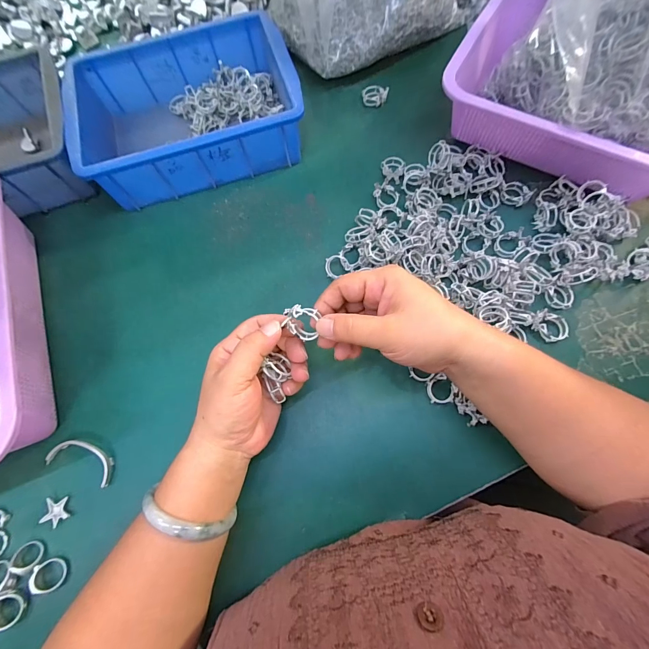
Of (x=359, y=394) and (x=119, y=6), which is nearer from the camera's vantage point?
(x=359, y=394)

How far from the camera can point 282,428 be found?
30.0 cm

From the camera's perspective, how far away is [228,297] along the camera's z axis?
34.8 cm

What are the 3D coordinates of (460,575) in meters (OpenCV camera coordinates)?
(0.077, 0.141, 0.182)

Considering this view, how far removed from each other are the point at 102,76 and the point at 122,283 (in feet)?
0.840

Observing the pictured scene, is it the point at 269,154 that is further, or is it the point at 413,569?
the point at 269,154

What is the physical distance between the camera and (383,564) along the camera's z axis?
0.197 metres

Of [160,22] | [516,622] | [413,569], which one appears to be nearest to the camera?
[516,622]

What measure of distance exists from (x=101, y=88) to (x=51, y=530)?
482 mm

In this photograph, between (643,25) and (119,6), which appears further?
(119,6)

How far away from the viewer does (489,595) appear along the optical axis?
6.65 inches

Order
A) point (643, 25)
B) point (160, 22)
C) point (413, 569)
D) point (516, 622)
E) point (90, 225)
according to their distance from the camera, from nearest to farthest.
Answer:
1. point (516, 622)
2. point (413, 569)
3. point (643, 25)
4. point (90, 225)
5. point (160, 22)

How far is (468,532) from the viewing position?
0.679 feet

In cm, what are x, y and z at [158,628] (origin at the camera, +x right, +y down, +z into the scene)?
(-10.5, 19.2, 20.5)

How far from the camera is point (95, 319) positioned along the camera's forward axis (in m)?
0.343

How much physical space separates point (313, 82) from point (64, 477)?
537 millimetres

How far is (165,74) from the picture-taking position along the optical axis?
402 millimetres

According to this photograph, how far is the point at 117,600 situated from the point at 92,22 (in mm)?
709

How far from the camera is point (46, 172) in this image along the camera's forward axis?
0.345 metres

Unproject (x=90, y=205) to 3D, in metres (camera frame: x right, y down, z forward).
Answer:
(-0.283, -0.144, 0.392)

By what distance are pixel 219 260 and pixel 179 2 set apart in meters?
0.383

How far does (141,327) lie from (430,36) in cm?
50.9

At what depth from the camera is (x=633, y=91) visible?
28.3cm
